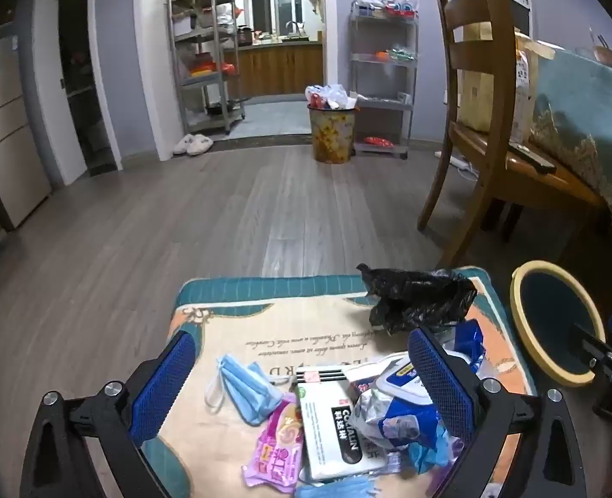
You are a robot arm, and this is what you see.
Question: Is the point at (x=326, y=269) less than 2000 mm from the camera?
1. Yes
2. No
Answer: 1. Yes

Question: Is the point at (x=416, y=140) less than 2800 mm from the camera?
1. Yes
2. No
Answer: 1. Yes

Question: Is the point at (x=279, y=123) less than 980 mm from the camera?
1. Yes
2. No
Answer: 2. No

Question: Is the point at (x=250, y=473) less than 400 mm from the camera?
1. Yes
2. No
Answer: 1. Yes

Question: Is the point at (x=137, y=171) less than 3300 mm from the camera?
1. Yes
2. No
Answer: 1. Yes

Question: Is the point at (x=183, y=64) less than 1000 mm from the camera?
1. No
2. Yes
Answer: 1. No

